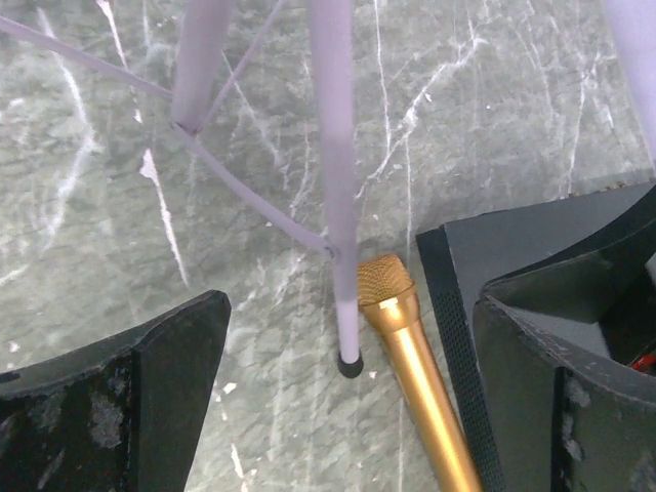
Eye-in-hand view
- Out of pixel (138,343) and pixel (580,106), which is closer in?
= pixel (138,343)
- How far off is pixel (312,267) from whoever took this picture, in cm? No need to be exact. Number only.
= 35
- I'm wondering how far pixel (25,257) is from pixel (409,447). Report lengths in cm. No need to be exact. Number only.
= 31
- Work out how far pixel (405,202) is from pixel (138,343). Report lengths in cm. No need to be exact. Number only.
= 32
